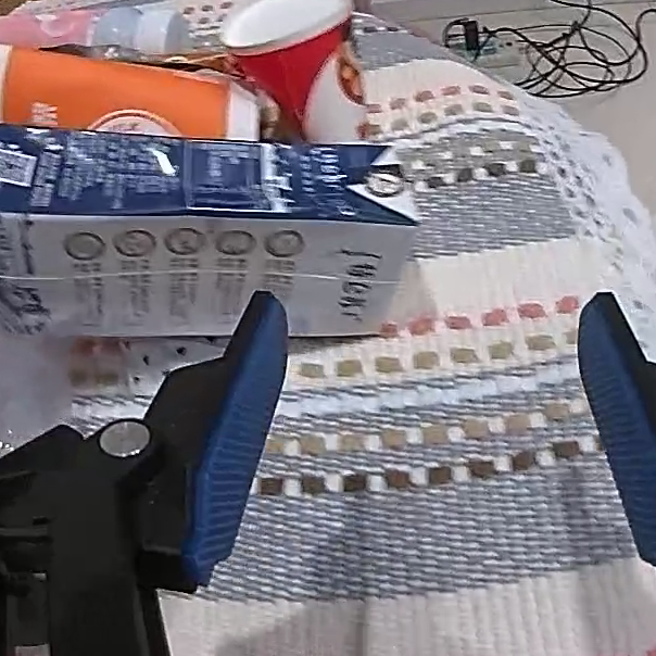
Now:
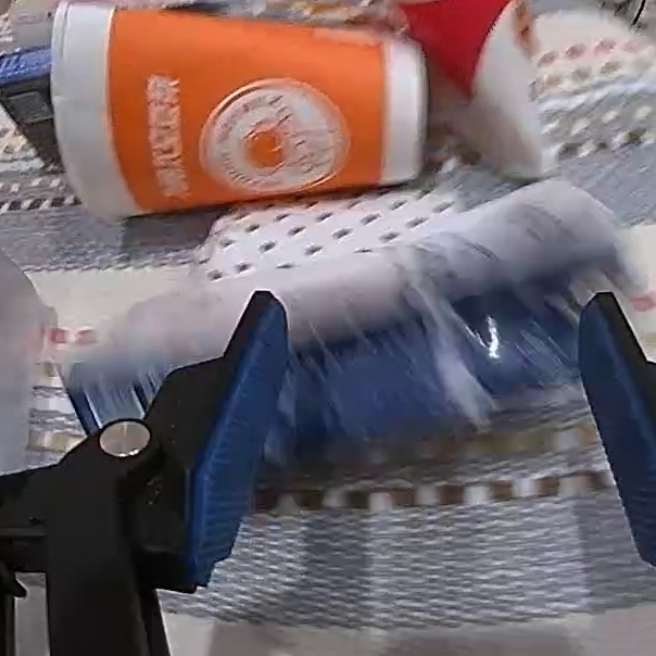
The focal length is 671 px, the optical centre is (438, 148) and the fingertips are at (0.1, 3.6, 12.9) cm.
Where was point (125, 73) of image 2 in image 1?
[15, 104]
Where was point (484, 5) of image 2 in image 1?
[310, 58]
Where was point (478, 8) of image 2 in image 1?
[304, 60]
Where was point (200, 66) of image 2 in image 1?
[75, 102]
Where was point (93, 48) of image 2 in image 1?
out of view
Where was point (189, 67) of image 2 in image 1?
[66, 102]
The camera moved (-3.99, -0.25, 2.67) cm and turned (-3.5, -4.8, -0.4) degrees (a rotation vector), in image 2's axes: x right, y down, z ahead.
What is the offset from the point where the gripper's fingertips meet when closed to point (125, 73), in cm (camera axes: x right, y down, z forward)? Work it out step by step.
Match in image 1: (15, 104)
Lens distortion: too large to triangulate
Estimated depth ≈ 19.2 cm
Right of the camera ≈ -9.7 cm
Down from the camera ≈ -2.4 cm
From the fingertips = (right, down, depth) - fingertips = (-9.7, -2.4, 19.2) - (0.1, 3.6, 12.9) = (-9.8, -6.0, 6.3) cm
Would the fingertips close on that exact spot? no
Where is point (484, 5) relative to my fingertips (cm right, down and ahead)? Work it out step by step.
Match in image 1: (310, 58)
Lens distortion: small
Corrected for the turn = (310, 58) rotated by (3.5, 4.8, 0.4) degrees = (367, 17)
Parallax in x = 367 - 484 = -117 px
Pixels from centre = 367 - 438 = -71 px
Depth = (focal length * move right - pixels from centre * move ahead) / parallax = (671 * (-3.99) - (-71) * 2.67) / (-117) = (-2677.29 - (-189.57)) / (-117) = -2487.72 / (-117) = 21.3 cm
Right of the camera = (x - centre x) * depth / focal length = (484 - 438) * 21.3 / 671 = 1.5 cm
Down from the camera = (y - centre y) * depth / focal length = (5 - 148) * 21.3 / 671 = -4.5 cm
From the fingertips = (right, down, depth) - fingertips = (1.5, -4.5, 21.3) - (0.1, 3.6, 12.9) = (1.4, -8.1, 8.4) cm
Would the fingertips close on that exact spot? no
